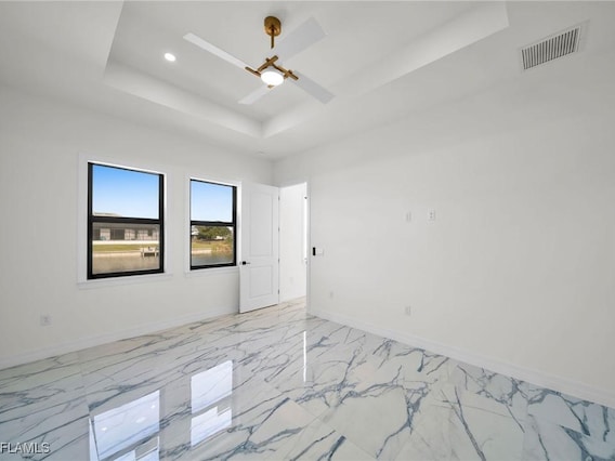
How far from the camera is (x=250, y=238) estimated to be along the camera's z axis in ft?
15.3

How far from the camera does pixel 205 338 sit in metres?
3.46

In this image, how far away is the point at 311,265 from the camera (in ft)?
14.5

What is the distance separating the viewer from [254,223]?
15.5ft

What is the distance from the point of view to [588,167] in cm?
208

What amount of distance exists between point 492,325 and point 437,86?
7.83ft

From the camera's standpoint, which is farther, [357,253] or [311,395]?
[357,253]

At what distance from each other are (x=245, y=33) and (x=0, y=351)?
12.4 feet

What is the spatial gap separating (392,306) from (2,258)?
4.12m

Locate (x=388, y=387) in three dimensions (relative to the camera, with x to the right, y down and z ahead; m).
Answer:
(0.70, 1.35, 2.28)

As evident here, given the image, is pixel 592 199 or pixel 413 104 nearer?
pixel 592 199

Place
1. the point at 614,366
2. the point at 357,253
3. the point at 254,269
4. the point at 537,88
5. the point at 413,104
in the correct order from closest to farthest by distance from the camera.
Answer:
the point at 614,366
the point at 537,88
the point at 413,104
the point at 357,253
the point at 254,269

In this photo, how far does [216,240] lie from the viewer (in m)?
4.56

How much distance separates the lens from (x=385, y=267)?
3413mm

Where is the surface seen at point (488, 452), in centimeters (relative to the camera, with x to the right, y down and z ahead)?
(110, 134, 157)

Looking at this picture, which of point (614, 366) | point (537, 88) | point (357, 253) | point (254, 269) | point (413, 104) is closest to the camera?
point (614, 366)

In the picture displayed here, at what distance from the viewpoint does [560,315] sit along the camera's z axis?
7.16 feet

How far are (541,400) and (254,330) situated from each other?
3.05 m

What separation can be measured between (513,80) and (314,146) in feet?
8.60

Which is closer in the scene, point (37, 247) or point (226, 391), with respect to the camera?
point (226, 391)

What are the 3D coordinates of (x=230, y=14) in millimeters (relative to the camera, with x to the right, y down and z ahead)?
(-606, -1717, 2186)

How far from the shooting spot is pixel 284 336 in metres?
3.49

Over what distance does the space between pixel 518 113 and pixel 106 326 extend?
16.4 ft
